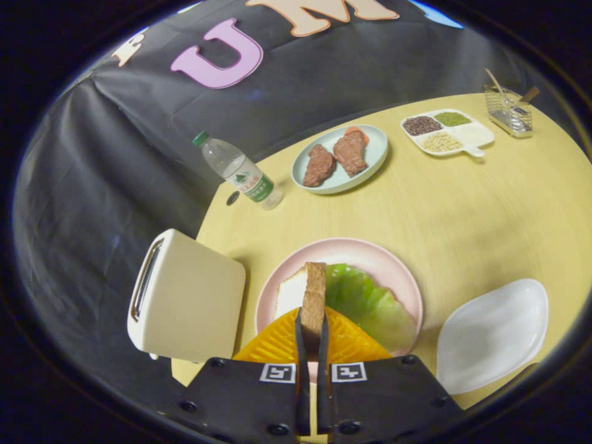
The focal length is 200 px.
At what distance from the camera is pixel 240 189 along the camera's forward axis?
0.389m

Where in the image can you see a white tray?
(494, 337)

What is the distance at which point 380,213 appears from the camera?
270mm

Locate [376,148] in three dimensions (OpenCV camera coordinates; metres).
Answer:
(0.152, -0.166, 0.346)

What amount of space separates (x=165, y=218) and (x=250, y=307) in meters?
0.676

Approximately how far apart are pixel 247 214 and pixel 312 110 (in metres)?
0.413

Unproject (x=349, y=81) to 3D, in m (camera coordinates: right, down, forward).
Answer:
(0.139, -0.465, 0.427)

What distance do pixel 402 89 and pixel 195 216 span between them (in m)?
0.959

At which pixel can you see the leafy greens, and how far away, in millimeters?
[368, 302], 173 millimeters

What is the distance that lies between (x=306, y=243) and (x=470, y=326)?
26.7 centimetres

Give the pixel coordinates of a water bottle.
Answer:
(237, 171)

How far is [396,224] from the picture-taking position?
0.244 metres

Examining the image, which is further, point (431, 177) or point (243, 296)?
point (243, 296)

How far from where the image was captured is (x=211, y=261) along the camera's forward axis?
290 mm

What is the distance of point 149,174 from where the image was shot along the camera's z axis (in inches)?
25.39

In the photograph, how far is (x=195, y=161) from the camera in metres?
0.720

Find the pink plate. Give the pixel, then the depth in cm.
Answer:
[346,250], 24.7 cm

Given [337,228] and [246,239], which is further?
[246,239]

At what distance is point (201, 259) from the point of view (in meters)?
0.275

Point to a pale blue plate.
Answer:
(374, 155)

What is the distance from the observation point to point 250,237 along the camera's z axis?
42.3 centimetres

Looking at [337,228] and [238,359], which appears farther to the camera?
[337,228]

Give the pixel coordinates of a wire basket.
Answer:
(507, 111)
